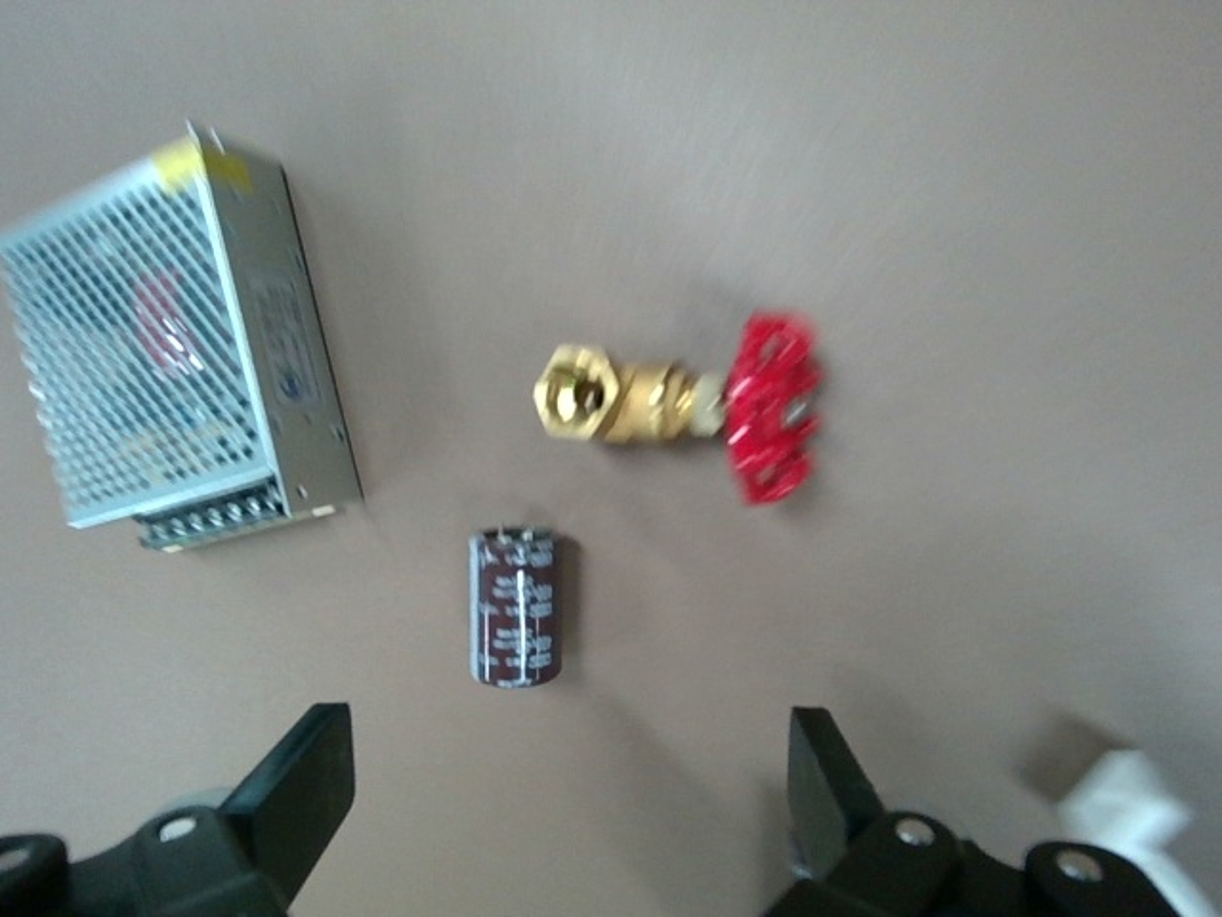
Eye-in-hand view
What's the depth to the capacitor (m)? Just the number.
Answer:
0.235
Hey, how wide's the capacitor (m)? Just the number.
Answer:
0.029
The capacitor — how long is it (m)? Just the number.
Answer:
0.051
